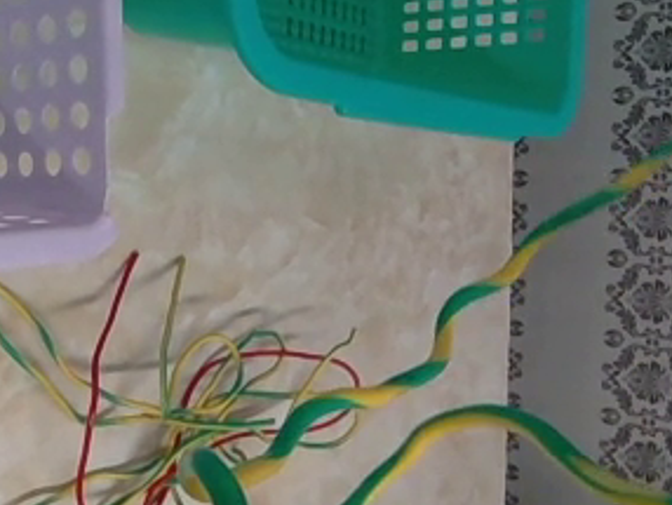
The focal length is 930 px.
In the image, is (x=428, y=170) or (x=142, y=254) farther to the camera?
(x=428, y=170)

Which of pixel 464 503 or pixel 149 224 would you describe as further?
pixel 464 503

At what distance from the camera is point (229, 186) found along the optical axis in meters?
0.449

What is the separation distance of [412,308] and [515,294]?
20.6 cm

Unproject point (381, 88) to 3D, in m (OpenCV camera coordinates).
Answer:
(0.016, -0.063, 0.363)

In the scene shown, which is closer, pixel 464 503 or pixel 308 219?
pixel 308 219

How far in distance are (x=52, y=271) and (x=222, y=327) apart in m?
0.104

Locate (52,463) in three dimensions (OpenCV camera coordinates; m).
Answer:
(-0.118, 0.088, 0.371)

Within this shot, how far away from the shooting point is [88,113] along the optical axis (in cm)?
29.2

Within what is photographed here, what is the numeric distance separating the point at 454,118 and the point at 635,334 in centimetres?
36.7

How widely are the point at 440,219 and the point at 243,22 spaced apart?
1.059 ft

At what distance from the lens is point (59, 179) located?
0.301 meters

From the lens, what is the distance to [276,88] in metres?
0.317

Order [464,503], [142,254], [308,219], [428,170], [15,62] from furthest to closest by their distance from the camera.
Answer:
[464,503]
[428,170]
[308,219]
[142,254]
[15,62]

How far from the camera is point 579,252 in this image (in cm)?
73.5

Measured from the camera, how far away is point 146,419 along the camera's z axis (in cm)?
40.9

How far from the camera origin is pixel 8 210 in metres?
0.306

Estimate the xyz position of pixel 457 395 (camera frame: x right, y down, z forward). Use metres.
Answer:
(0.079, 0.096, 0.632)

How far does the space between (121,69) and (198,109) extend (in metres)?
0.142

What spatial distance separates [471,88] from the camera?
51.1cm

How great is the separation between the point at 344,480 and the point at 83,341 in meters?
0.212

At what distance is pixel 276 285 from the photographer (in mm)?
480

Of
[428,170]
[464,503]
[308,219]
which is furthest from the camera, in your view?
[464,503]
